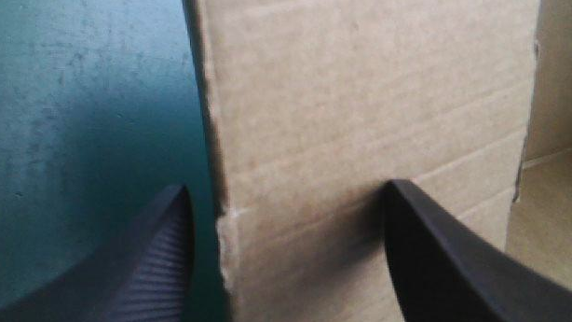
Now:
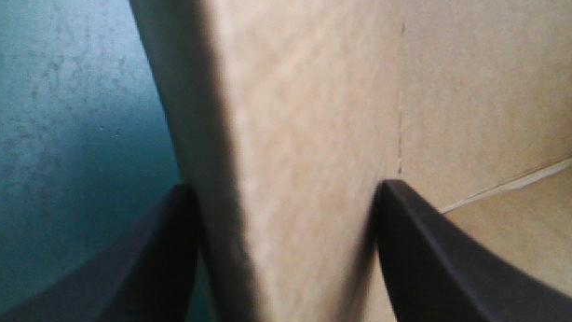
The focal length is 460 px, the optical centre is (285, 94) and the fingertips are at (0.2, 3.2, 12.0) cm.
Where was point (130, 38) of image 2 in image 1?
[147, 36]
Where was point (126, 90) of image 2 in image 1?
[142, 83]
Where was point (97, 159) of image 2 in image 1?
[113, 143]
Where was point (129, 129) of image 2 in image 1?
[142, 118]
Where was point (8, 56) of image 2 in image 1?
[39, 44]
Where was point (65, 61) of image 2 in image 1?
[89, 52]
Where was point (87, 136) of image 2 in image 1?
[105, 122]
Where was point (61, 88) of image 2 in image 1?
[84, 76]
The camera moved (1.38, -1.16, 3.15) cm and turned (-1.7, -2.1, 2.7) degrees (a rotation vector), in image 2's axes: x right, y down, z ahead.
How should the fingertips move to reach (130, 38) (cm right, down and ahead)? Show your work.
Same point in image 1: (147, 36)
Lens distortion: small
Corrected for the turn = (147, 36) rotated by (1.7, 2.1, -2.7) degrees = (162, 29)
Parallax in x = 162 − 130 = 32 px
Pixels from centre = 162 − 285 = -123 px
Depth = (focal length × move right − pixels from centre × move ahead) ÷ parallax = (460 × 1.38 − (-123) × 3.15) ÷ 32 = (634.8 − (-387.45)) ÷ 32 = 1022.25 ÷ 32 = 31.9 cm
Right of the camera = (x − centre x) × depth ÷ focal length = (130 − 285) × 31.9 ÷ 460 = -10.7 cm
Down from the camera = (y − centre y) × depth ÷ focal length = (38 − 94) × 31.9 ÷ 460 = -3.9 cm
Offset = (right, down, depth) − fingertips = (-10.7, -3.9, 31.9) − (0.2, 3.2, 12.0) = (-10.9, -7.1, 19.9) cm
Would the fingertips close on that exact spot? no
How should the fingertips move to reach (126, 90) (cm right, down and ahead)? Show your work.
Same point in image 1: (142, 83)
Lens distortion: small
Corrected for the turn = (142, 83) rotated by (1.7, 2.1, -2.7) degrees = (159, 76)
Parallax in x = 159 − 126 = 33 px
Pixels from centre = 159 − 285 = -126 px
Depth = (focal length × move right − pixels from centre × move ahead) ÷ parallax = (460 × 1.38 − (-126) × 3.15) ÷ 33 = (634.8 − (-396.9)) ÷ 33 = 1031.7 ÷ 33 = 31.3 cm
Right of the camera = (x − centre x) × depth ÷ focal length = (126 − 285) × 31.3 ÷ 460 = -10.8 cm
Down from the camera = (y − centre y) × depth ÷ focal length = (90 − 94) × 31.3 ÷ 460 = -0.3 cm
Offset = (right, down, depth) − fingertips = (-10.8, -0.3, 31.3) − (0.2, 3.2, 12.0) = (-11.0, -3.5, 19.3) cm
Would the fingertips close on that exact spot? no
